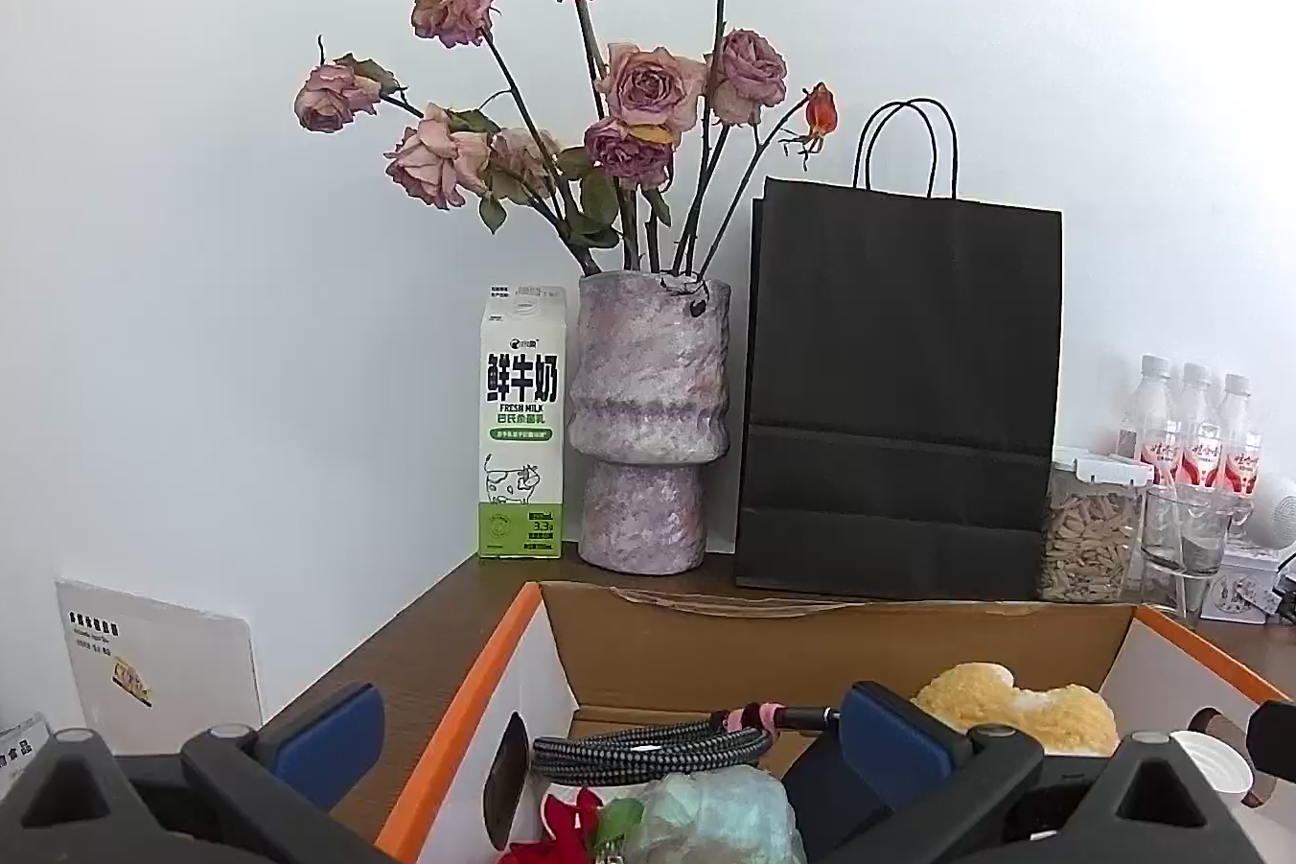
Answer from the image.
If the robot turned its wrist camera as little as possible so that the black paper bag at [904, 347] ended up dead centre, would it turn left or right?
right

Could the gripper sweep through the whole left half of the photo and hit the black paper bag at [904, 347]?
no

